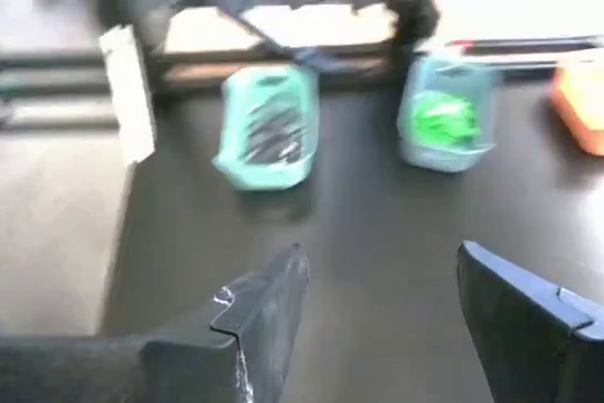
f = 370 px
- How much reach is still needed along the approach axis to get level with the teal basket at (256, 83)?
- ~39.5 centimeters.
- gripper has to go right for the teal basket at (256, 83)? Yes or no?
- No.
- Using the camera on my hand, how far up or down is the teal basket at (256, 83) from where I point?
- 3.2 centimeters up.
